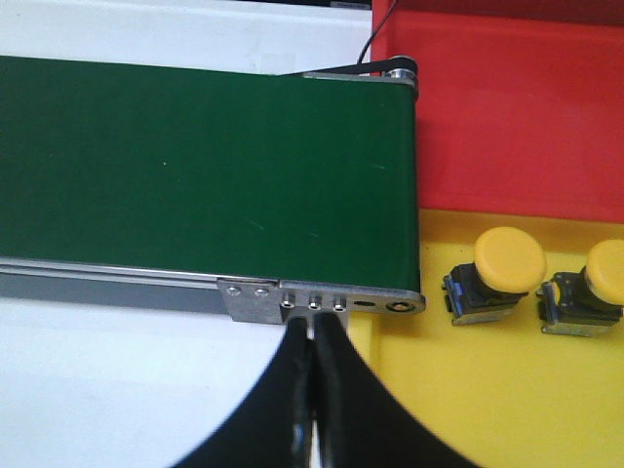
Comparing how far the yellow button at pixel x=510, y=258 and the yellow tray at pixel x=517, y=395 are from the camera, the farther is the yellow tray.
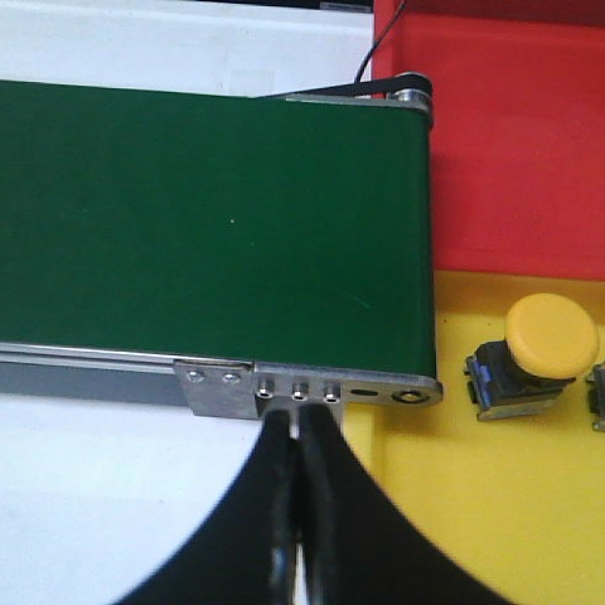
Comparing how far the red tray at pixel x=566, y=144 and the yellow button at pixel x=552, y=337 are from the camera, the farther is the red tray.
